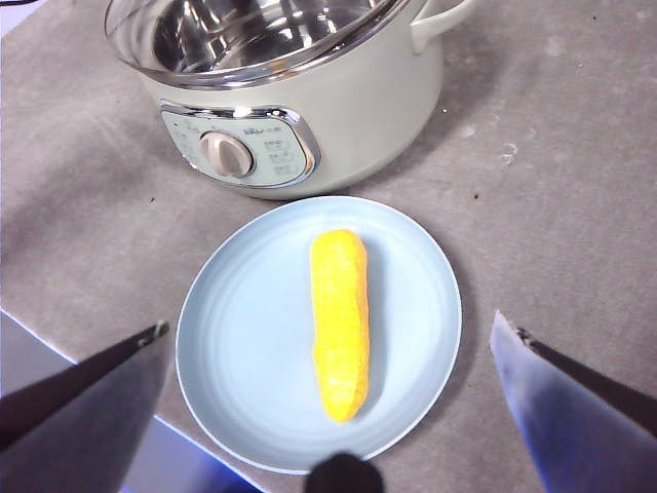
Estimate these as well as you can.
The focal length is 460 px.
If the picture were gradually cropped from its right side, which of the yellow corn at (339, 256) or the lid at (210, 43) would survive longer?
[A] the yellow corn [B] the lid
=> [B]
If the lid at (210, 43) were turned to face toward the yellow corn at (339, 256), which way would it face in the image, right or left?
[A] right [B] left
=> [A]
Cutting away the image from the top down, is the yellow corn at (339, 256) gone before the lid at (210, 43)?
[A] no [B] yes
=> [A]
